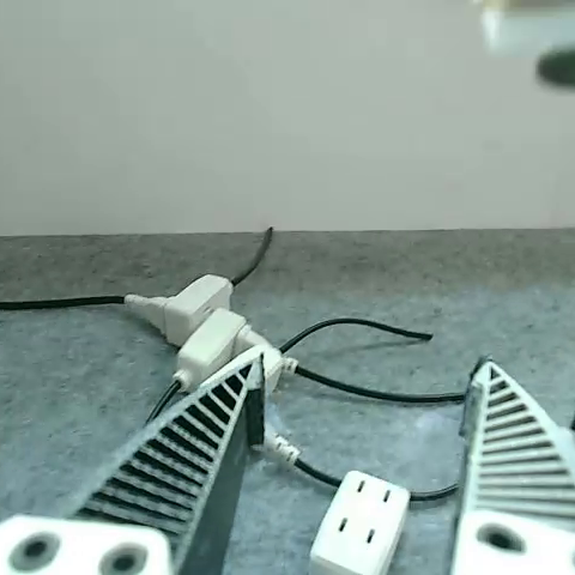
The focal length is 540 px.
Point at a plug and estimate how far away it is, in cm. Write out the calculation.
Pixel: (361, 527)
Opposite edges: (324, 519), (395, 544)
Apparent size = √((395 − 324)² + (544 − 519)²) = 75 px
Physical size ≈ 3.0 cm
Depth = focal length × physical size ÷ apparent size = 540 × 3.0 ÷ 75 = 21.6 cm
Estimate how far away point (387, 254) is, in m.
0.48
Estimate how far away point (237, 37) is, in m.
0.40
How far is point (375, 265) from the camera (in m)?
0.46
